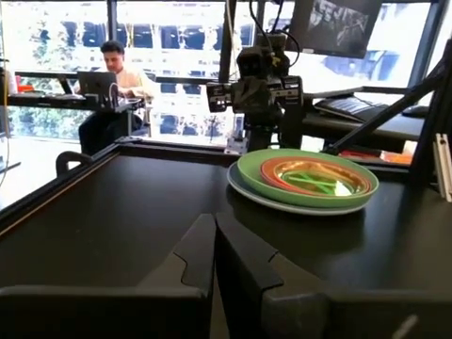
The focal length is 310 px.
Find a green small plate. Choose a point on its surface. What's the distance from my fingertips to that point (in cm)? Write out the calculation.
Where the fingertips would meet: pixel (211, 225), depth ≈ 11.0 cm
Green small plate: pixel (250, 161), depth ≈ 60.4 cm
Forward = object depth - fingertip depth = 60.4 - 11.0 = 49.4 cm
Right of the fingertips ≈ 12.3 cm
Down from the fingertips ≈ -4.1 cm
Distance = √(forward² + right² + down²) = √(49.4² + 12.3² + (-4.1)²) = 51.1 cm
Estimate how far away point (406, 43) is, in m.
2.782
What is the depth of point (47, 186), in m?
0.532
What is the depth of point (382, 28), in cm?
276.7
